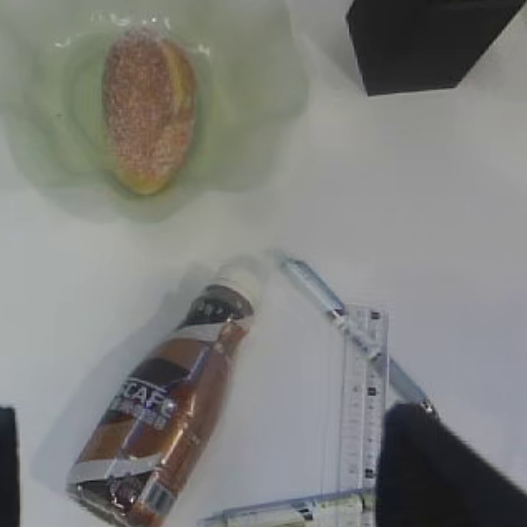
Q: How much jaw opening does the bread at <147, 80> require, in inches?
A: Close to 2.3 in.
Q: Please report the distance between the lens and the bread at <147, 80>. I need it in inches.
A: About 20.0 in from the camera.
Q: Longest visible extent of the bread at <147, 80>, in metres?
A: Around 0.106 m long.
